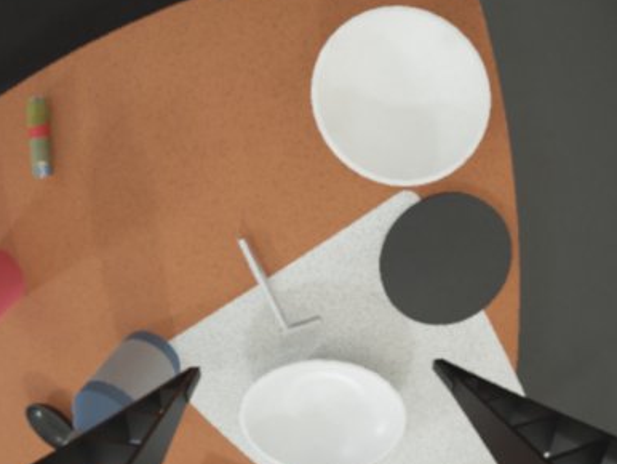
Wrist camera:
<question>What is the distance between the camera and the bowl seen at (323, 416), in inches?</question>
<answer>12.1 inches</answer>
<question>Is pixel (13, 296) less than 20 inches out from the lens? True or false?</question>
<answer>True</answer>
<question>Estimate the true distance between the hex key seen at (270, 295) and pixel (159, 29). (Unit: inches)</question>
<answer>8.3 inches</answer>
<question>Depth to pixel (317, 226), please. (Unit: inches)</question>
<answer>10.4 inches</answer>
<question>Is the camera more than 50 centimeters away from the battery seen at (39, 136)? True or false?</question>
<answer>False</answer>
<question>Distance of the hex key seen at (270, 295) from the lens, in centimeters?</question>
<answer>27.3 centimeters</answer>
